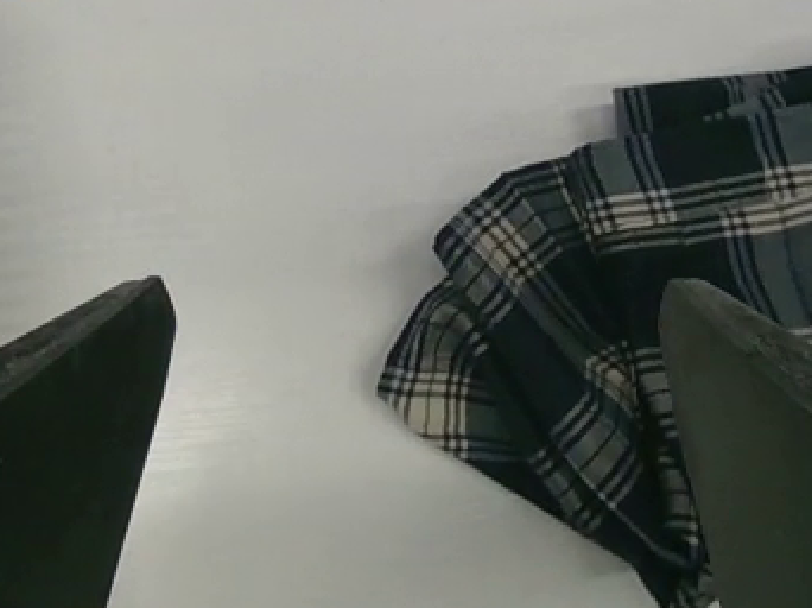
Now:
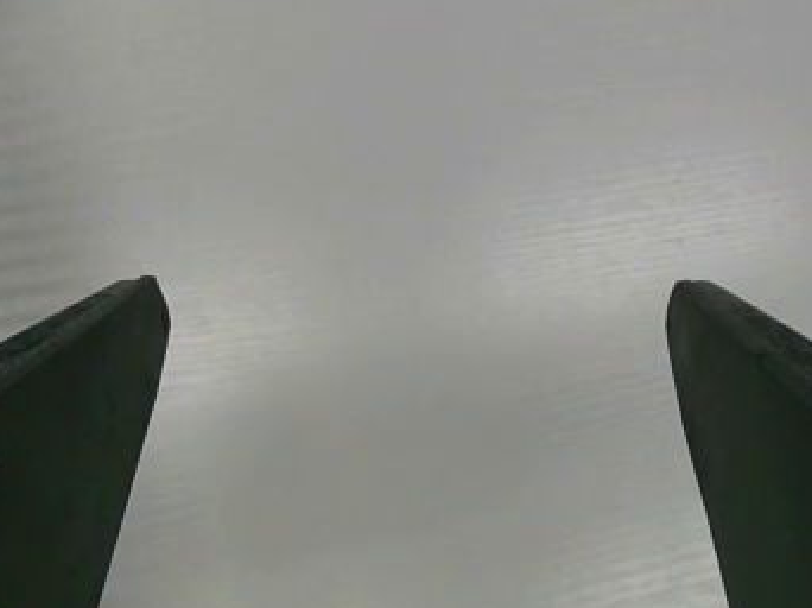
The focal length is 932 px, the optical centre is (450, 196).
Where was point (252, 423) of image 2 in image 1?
[191, 492]
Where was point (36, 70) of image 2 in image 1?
[14, 153]
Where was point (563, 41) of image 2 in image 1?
[499, 151]
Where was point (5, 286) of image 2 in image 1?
out of view
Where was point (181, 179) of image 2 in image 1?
[141, 259]
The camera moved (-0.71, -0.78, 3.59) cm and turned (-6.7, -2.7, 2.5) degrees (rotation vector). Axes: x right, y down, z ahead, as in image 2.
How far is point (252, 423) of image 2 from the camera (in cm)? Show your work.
Match in image 1: (191, 492)
Lens distortion: small
Corrected for the turn = (191, 492) rotated by (6.7, 2.7, -2.5) degrees = (255, 383)
Shift in y = 383 - 423 = -40 px
Pixels from centre = 383 - 196 = 187 px
Depth = (focal length * move down - pixels from centre * move ahead) / shift = (932 * (-0.78) - 187 * 3.59) / (-40) = (-726.96 - 671.33) / (-40) = -1398.29 / (-40) = 35.0 cm
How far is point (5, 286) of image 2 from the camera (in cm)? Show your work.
Match in image 1: out of view, so can't triangulate
Depth: about 34.7 cm
